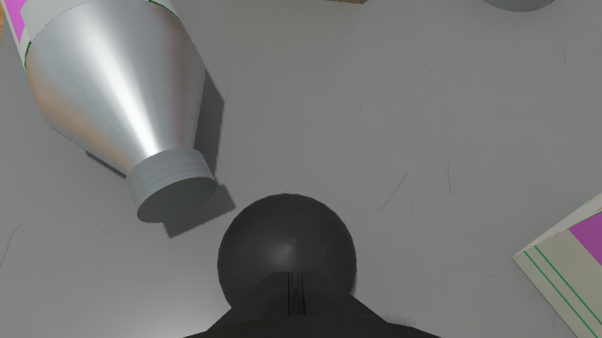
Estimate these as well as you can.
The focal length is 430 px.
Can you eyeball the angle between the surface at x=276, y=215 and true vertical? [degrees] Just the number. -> 65
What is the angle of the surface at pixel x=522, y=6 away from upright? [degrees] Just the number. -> 0
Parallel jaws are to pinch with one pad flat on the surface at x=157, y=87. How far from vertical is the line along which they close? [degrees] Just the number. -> 39
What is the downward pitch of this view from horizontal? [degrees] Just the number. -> 63
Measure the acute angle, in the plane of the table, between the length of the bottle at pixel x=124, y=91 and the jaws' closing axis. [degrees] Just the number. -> 64
